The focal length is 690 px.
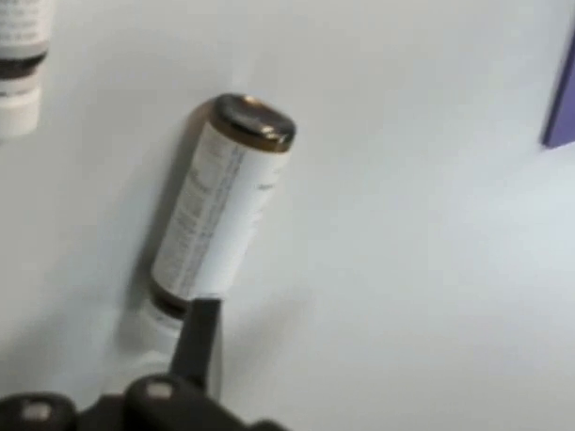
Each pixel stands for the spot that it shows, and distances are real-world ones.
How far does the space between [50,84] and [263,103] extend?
58 millimetres

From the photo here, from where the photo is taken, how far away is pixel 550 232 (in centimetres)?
30.9

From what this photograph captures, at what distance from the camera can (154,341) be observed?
23.1 cm

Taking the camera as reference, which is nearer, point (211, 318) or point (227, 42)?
point (211, 318)

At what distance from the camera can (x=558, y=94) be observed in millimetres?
259

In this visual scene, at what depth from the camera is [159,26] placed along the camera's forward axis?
0.566ft

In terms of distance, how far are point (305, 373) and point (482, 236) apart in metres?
0.093

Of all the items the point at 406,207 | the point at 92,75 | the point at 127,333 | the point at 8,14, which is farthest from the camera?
the point at 406,207

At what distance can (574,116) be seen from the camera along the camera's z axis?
270 millimetres

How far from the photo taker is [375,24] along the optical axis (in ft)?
0.666

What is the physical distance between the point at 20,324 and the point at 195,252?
0.056 m

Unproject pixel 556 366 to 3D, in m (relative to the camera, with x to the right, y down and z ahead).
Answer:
(0.154, 0.087, 0.392)

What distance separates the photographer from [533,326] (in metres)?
0.351

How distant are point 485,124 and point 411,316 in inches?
3.57

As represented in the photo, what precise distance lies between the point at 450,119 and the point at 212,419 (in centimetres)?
16.4

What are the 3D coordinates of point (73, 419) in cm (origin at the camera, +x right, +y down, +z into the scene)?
(-3.3, 3.2, 10.6)

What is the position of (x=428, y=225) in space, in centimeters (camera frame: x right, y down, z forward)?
(5.4, 0.4, 26.7)

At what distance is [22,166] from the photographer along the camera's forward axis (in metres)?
0.176

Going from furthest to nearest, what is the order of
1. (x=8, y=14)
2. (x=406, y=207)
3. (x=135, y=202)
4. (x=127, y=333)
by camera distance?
(x=406, y=207), (x=127, y=333), (x=135, y=202), (x=8, y=14)

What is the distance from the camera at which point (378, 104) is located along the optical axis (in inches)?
8.69

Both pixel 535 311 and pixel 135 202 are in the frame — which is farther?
pixel 535 311

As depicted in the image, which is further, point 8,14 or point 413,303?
point 413,303

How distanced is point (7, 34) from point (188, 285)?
9.4 centimetres
